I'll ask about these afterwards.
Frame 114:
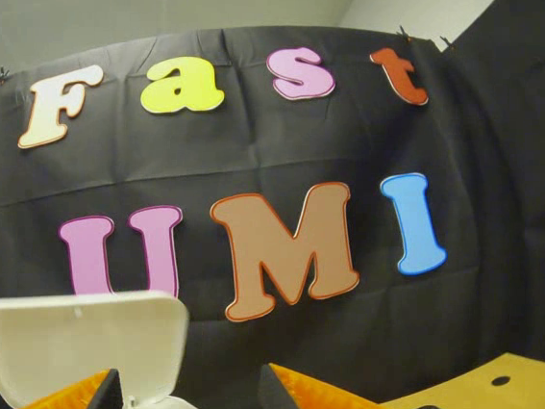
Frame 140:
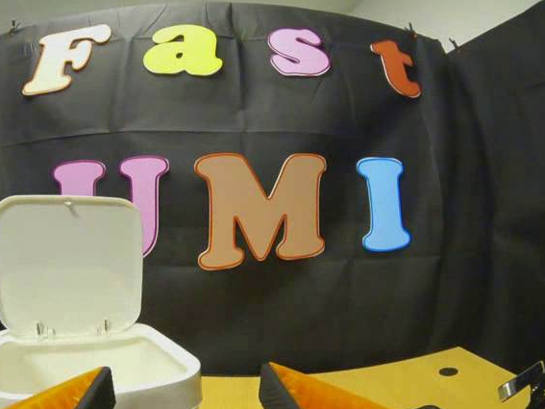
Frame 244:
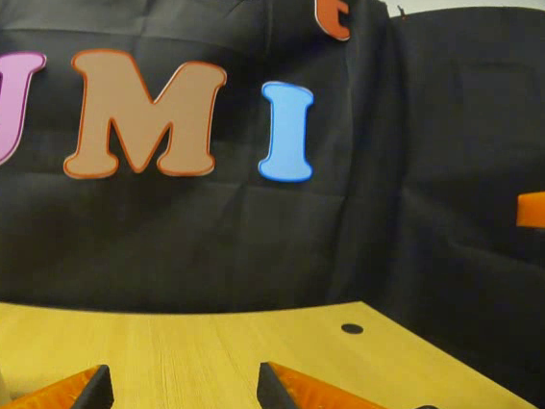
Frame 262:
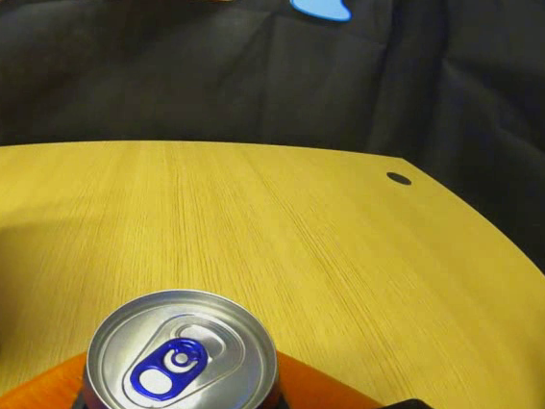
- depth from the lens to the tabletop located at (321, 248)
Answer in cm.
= 31.3
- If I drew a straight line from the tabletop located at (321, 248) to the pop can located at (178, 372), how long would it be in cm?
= 24.9
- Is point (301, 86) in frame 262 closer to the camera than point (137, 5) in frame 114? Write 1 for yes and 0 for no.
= 1
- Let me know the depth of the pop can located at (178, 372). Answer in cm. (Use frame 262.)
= 7.7
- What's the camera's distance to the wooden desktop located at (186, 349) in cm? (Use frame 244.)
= 45.1
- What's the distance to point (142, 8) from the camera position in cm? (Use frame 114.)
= 145.2
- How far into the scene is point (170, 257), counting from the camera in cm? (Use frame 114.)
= 61.3
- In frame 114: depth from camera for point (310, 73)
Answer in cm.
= 79.1
